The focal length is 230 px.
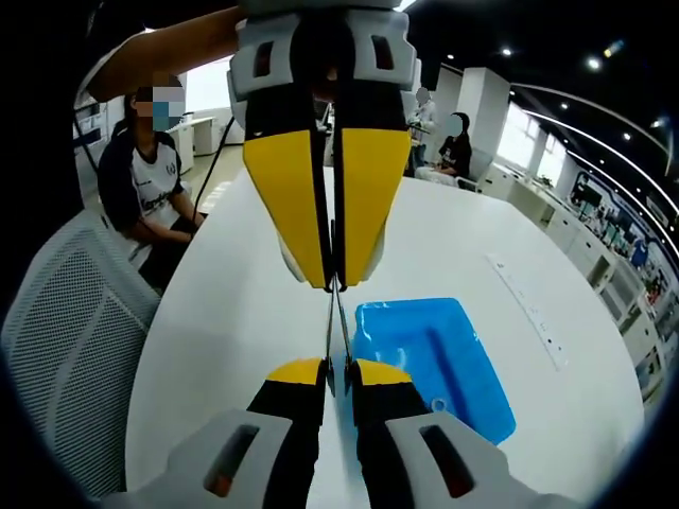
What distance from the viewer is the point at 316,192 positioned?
0.202ft

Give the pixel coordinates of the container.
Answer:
[435, 350]

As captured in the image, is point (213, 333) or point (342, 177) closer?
point (342, 177)

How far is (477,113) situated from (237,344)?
4.487 meters

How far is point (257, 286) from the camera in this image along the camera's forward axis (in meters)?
0.271

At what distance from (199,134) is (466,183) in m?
4.125

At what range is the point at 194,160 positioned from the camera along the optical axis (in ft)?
9.907

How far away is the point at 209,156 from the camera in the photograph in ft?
10.486

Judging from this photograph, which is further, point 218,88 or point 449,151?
point 218,88

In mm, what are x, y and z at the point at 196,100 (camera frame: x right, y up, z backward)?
(-2889, 3172, -2887)

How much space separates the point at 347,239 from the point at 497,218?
786 millimetres

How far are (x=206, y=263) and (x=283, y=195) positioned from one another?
0.291 metres

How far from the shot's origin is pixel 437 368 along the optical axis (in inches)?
8.36

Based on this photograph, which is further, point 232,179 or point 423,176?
point 232,179

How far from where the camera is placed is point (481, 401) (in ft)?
0.511

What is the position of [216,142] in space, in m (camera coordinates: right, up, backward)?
(-2.334, 2.183, -3.294)

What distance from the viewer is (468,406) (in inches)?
6.62

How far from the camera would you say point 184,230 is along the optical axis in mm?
686
